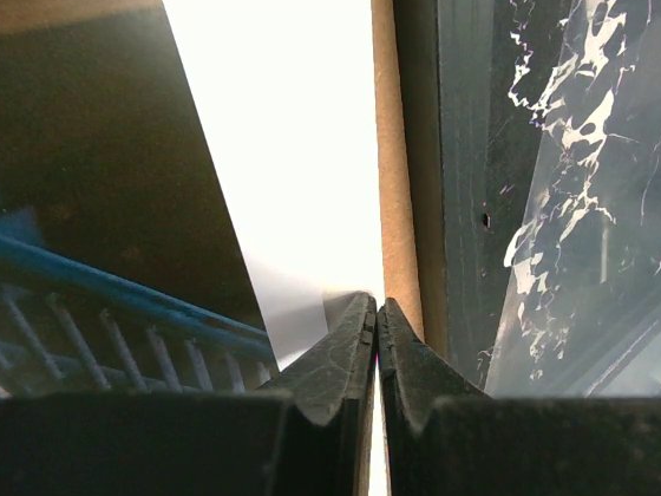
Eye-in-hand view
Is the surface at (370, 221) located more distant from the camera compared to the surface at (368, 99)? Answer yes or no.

yes

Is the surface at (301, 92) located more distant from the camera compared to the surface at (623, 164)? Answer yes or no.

no

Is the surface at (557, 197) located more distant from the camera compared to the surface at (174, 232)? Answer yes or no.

yes

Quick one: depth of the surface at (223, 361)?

Around 0.127 m.

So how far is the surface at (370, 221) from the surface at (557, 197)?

I get 0.100 m.

